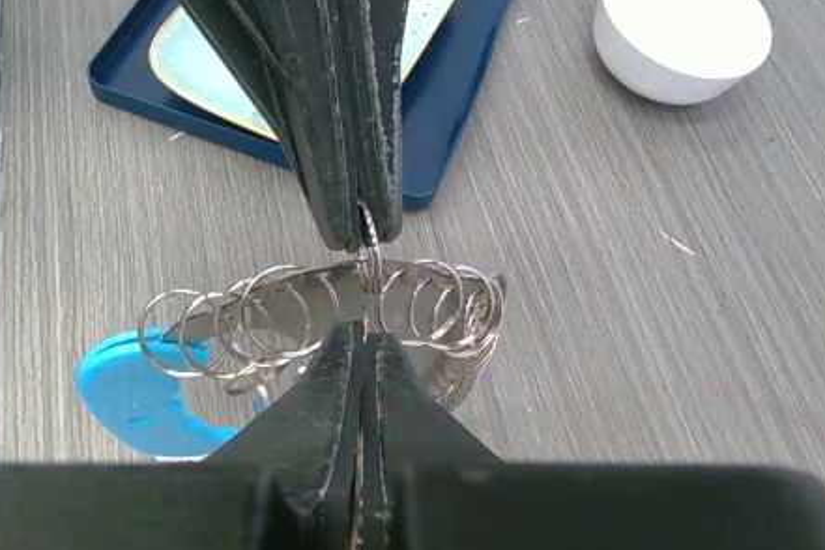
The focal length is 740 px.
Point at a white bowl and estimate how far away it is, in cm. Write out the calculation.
Pixel: (681, 28)
Edges: (598, 10), (770, 49)
Apparent size = √((770 − 598)² + (49 − 10)²) = 176 px
Physical size ≈ 10.9 cm
Distance = focal length × physical size / apparent size = 740 × 10.9 / 176 = 45.8 cm
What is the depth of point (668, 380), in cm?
38.5
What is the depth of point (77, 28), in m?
0.44
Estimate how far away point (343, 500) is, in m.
0.07
